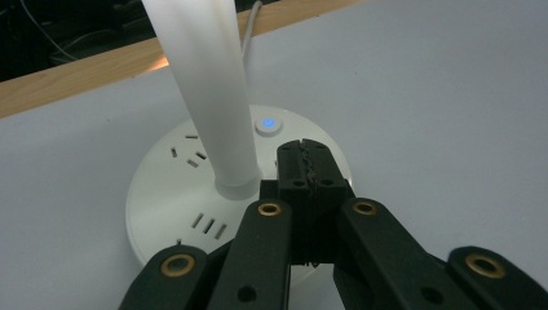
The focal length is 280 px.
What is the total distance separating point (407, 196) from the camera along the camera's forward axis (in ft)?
0.55

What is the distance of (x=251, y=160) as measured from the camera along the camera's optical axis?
4.92 inches

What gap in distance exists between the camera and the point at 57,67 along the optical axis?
299 mm

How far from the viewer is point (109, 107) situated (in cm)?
22.4

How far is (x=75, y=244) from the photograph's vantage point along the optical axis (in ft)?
0.51

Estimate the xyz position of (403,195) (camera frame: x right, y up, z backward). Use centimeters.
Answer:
(7.7, -2.4, -16.7)

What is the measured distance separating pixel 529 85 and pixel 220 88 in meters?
0.26

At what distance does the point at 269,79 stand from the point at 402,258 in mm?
208

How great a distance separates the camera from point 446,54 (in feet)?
0.82

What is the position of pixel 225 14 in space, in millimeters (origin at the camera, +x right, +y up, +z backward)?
(-13, 37, -73)

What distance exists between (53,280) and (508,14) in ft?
1.44

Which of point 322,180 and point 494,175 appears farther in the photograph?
point 494,175

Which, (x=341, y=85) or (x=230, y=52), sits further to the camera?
(x=341, y=85)

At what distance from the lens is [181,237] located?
12.6 centimetres

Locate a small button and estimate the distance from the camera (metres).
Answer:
[269, 123], 0.164 metres

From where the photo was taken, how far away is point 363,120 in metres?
0.21

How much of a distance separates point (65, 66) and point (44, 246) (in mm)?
229

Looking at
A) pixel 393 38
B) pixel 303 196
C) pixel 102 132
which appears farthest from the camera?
pixel 393 38
